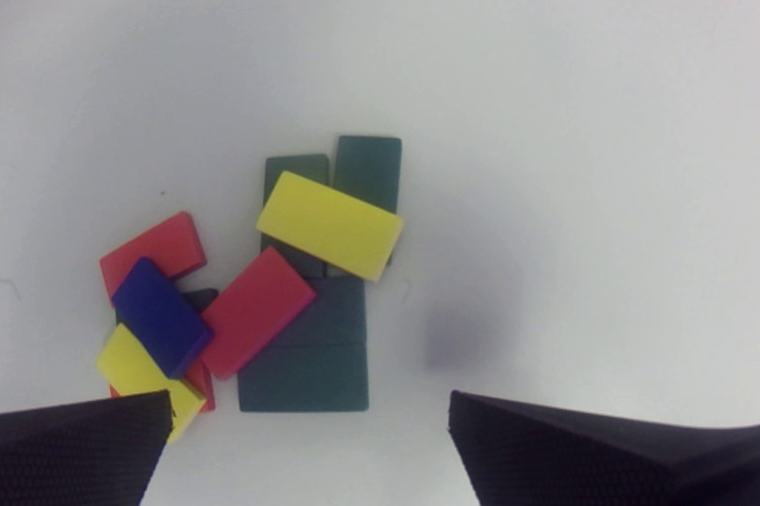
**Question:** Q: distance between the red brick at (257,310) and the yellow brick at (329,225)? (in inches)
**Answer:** 1.3 in

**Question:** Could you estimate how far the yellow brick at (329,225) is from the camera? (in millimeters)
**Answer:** 137 mm

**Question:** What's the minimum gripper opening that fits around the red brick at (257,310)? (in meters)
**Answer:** 0.022 m

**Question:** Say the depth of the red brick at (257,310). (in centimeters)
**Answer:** 14.0 cm

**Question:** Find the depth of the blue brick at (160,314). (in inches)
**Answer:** 5.7 in

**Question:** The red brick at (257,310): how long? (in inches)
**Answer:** 1.7 in

